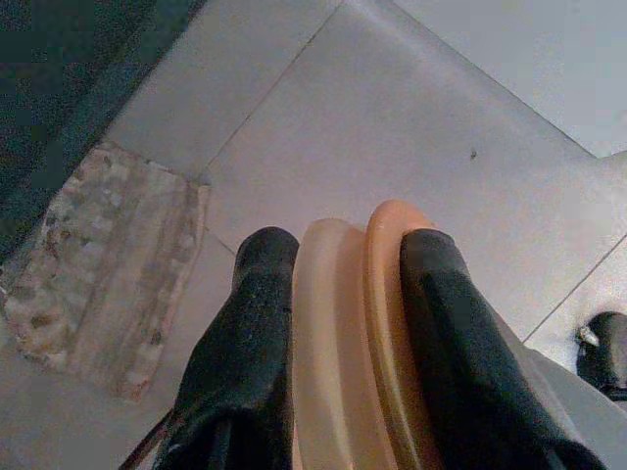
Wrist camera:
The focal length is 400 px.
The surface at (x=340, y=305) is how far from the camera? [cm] ~8.3 centimeters
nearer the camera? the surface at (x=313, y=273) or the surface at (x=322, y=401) The surface at (x=322, y=401)
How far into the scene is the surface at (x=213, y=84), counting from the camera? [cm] ~69.8 centimeters
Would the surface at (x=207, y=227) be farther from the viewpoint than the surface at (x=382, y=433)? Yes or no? Yes
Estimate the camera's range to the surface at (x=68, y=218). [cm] ~70.1 centimeters
